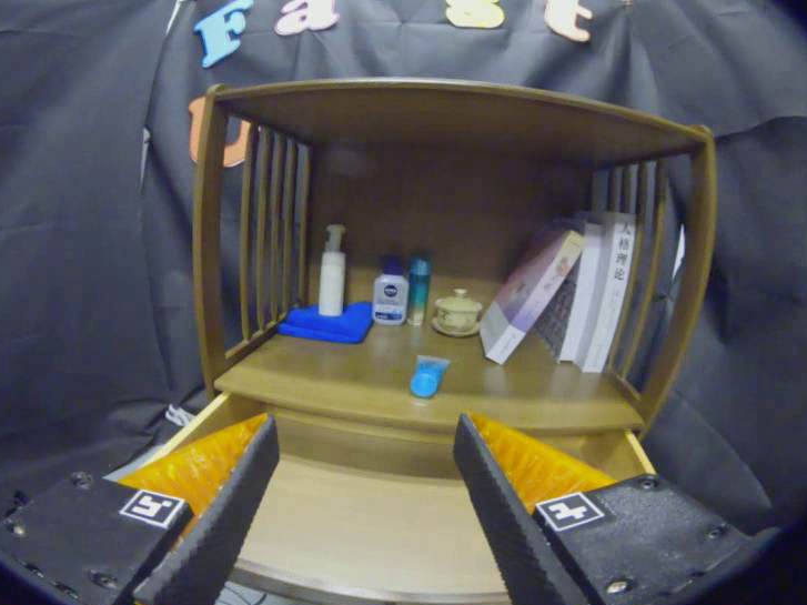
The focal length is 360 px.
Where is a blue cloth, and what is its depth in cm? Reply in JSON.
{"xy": [344, 329], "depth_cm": 55.8}
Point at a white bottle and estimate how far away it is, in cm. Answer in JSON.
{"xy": [334, 260], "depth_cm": 63.5}
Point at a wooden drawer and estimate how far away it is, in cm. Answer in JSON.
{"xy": [363, 543], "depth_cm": 26.8}
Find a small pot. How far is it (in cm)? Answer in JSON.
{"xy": [457, 310], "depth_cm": 58.0}
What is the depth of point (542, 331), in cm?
58.9
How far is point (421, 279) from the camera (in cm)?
63.1
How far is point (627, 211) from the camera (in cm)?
41.3
